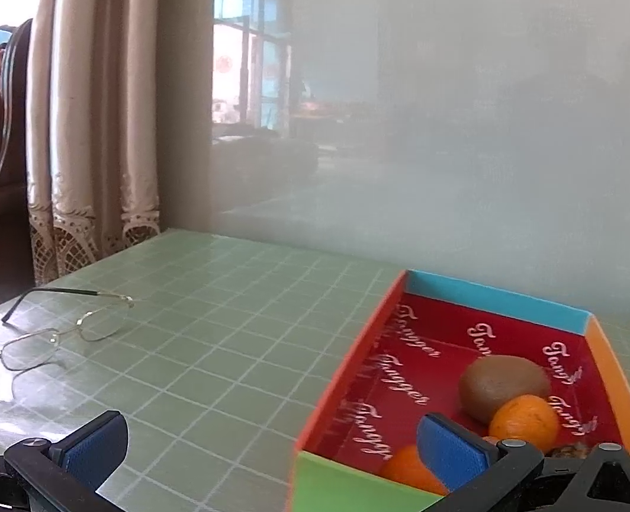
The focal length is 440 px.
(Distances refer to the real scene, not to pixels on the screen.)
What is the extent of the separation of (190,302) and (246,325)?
2.65 inches

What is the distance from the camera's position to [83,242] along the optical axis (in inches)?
22.95

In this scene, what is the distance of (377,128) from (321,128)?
0.247ft

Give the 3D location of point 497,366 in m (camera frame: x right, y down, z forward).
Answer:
(0.113, 0.064, 0.249)

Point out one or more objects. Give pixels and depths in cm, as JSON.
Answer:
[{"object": "red cardboard tray", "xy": [611, 377], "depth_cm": 23.1}, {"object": "brown kiwi", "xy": [501, 386], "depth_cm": 23.8}]

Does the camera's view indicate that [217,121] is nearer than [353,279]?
No

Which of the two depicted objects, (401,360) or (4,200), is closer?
(401,360)

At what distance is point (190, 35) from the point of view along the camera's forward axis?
600 mm

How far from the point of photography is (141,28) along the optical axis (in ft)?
1.774

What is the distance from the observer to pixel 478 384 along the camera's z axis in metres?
0.248

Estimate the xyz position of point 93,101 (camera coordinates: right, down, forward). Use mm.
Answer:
(-313, -235, 561)

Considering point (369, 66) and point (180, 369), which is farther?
point (369, 66)

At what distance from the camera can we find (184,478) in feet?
0.640

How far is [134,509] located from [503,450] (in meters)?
0.168

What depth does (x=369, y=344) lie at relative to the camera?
0.260 metres

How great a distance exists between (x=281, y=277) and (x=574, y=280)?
1.187ft

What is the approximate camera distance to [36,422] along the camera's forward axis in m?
0.213

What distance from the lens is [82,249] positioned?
0.582m
